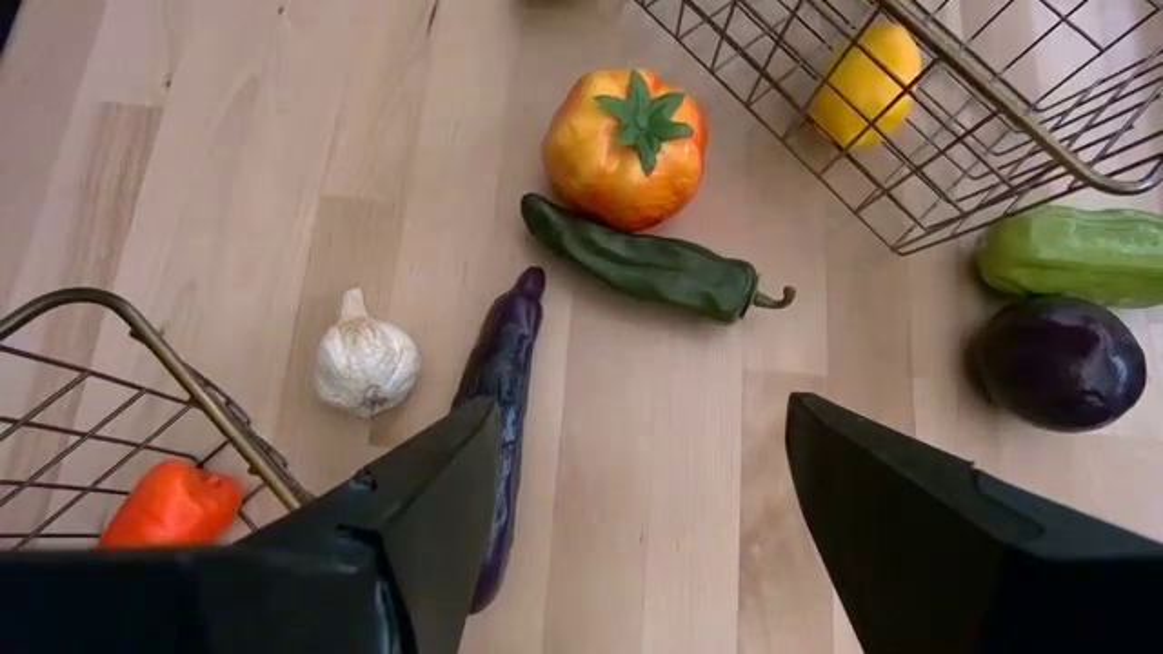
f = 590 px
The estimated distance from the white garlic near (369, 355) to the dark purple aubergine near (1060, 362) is 32.5 cm.
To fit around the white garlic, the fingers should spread 4.4 cm.
